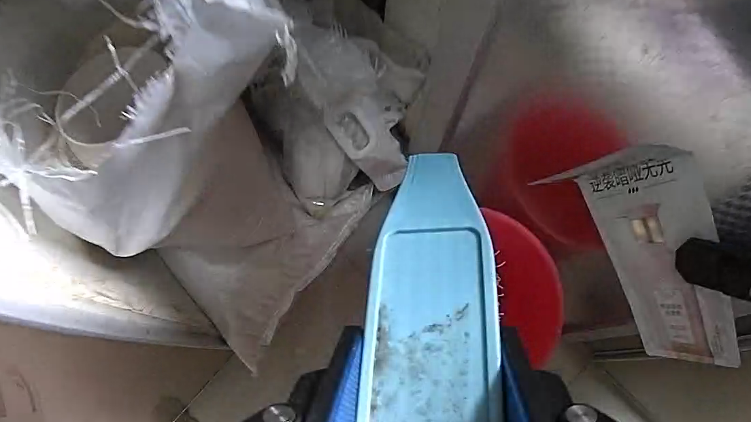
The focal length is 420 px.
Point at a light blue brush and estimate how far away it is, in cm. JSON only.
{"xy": [429, 414], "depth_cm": 8.8}
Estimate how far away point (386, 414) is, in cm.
8.7
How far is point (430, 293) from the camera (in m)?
0.102
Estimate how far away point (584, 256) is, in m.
0.431
